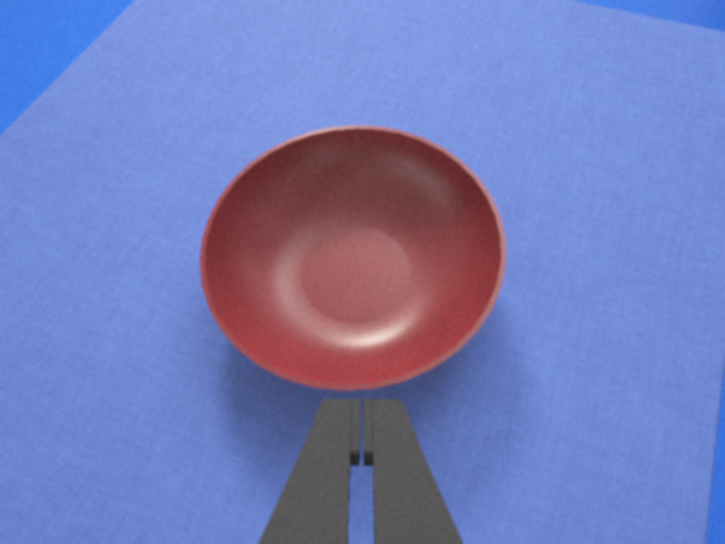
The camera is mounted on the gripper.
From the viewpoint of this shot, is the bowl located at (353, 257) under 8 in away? nope
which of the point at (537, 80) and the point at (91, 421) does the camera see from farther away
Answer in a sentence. Given the point at (537, 80) and the point at (91, 421), the farther one from the lens is the point at (537, 80).
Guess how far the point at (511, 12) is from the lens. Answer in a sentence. The depth at the point at (511, 12) is 18.0 in.
